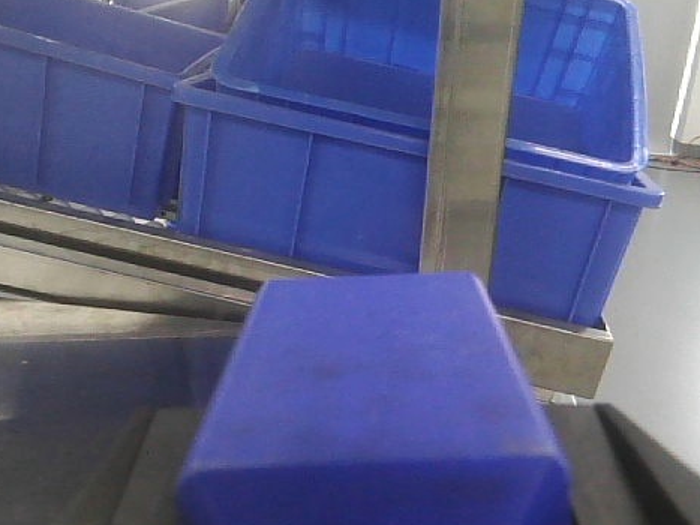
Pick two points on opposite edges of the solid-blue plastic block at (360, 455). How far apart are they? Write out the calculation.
True size ≈ 3.8 cm
Endpoints: (188, 455), (564, 455)
Size in pixels = 564 - 188 = 376 px
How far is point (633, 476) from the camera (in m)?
0.09
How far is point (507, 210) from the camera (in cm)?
69.4
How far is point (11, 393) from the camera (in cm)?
55.6
